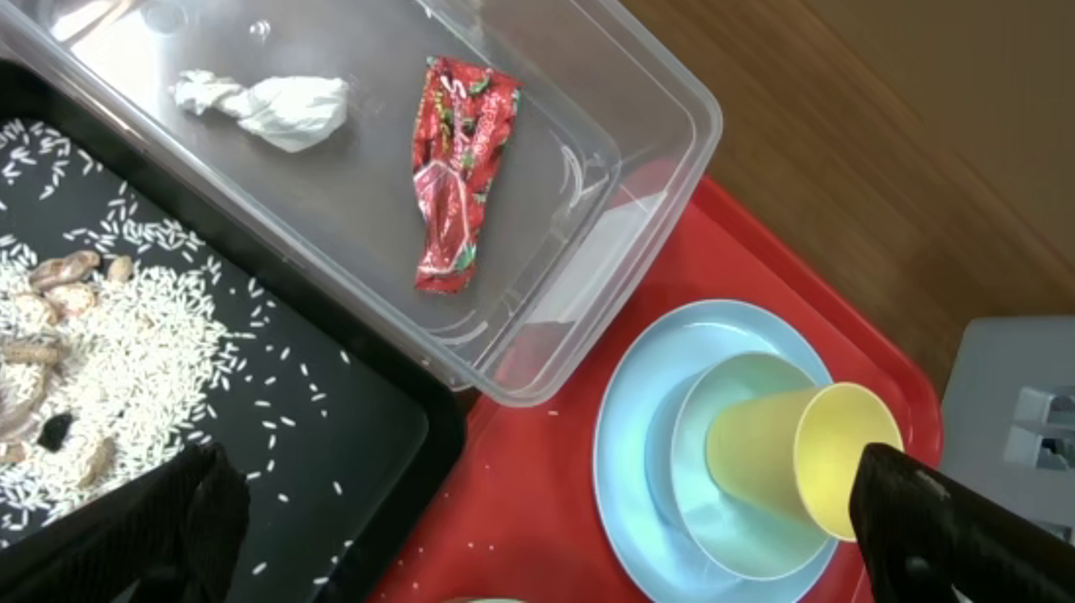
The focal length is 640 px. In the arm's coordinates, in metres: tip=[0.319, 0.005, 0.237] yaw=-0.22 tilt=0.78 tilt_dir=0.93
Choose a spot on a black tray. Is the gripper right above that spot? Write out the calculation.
Black tray: pixel (384, 443)
Where the gripper would land: (361, 427)
Error right in the picture ≈ 0.012 m
Error up in the picture ≈ -0.008 m
Picture right, in the arm's axes = (cos(yaw), sin(yaw)) = (cos(-0.22), sin(-0.22)) = (0.976, -0.218)
Picture up, in the arm's axes = (-sin(yaw), cos(yaw)) = (0.218, 0.976)
Move = error right * picture right + error up * picture up = 0.012 * (0.976, -0.218) + (-0.008) * (0.218, 0.976) = (0.010, -0.010) m
Target = tip + move = (0.319, 0.005) + (0.010, -0.010) = (0.329, -0.005) m
Length of the move = sqrt(0.010^2 + (-0.010)^2) = 0.014 m
Lined up (within 0.02 m)? 0.014 < 0.02, so yes
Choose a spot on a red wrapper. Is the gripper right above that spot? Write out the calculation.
Red wrapper: pixel (467, 110)
Where the gripper would land: (361, 427)
Error right in the picture ≈ 0.042 m
Error up in the picture ≈ 0.172 m
Picture right, in the arm's axes = (cos(yaw), sin(yaw)) = (cos(-0.22), sin(-0.22)) = (0.976, -0.218)
Picture up, in the arm's axes = (-sin(yaw), cos(yaw)) = (0.218, 0.976)
Move = error right * picture right + error up * picture up = 0.042 * (0.976, -0.218) + 0.172 * (0.218, 0.976) = (0.078, 0.159) m
Target = tip + move = (0.319, 0.005) + (0.078, 0.159) = (0.397, 0.164) m
Length of the move = sqrt(0.078^2 + 0.159^2) = 0.177 m
Lined up (within 0.02 m)? 0.177 >= 0.02, so no
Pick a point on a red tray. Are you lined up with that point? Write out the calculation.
Red tray: pixel (506, 543)
Where the gripper would land: (361, 427)
Error right in the picture ≈ 0.078 m
Error up in the picture ≈ -0.059 m
Picture right, in the arm's axes = (cos(yaw), sin(yaw)) = (cos(-0.22), sin(-0.22)) = (0.976, -0.218)
Picture up, in the arm's axes = (-sin(yaw), cos(yaw)) = (0.218, 0.976)
Move = error right * picture right + error up * picture up = 0.078 * (0.976, -0.218) + (-0.059) * (0.218, 0.976) = (0.063, -0.075) m
Target = tip + move = (0.319, 0.005) + (0.063, -0.075) = (0.382, -0.070) m
Length of the move = sqrt(0.063^2 + (-0.075)^2) = 0.098 m
Lined up (within 0.02 m)? 0.098 >= 0.02, so no
